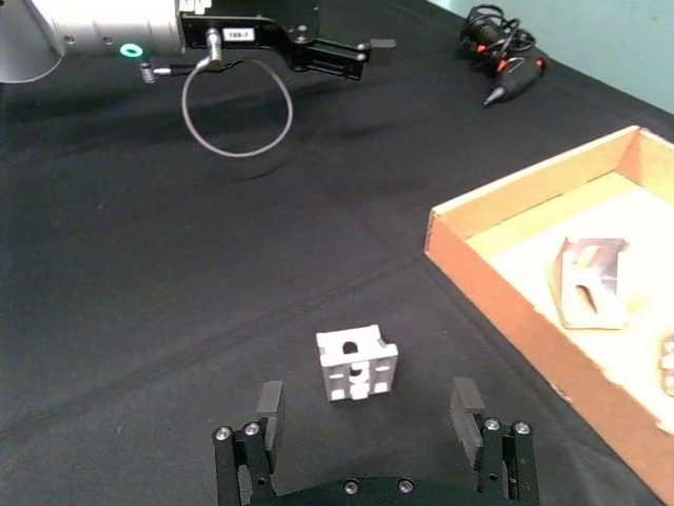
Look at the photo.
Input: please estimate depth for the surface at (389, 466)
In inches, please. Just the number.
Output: 7.7
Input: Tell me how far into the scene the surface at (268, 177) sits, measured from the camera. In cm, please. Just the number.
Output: 34.7
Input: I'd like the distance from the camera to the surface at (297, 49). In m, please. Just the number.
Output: 0.285
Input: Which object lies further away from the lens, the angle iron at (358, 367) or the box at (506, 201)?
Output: box
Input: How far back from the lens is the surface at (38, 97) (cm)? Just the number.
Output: 44.4
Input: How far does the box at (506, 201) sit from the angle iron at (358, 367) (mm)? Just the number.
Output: 172
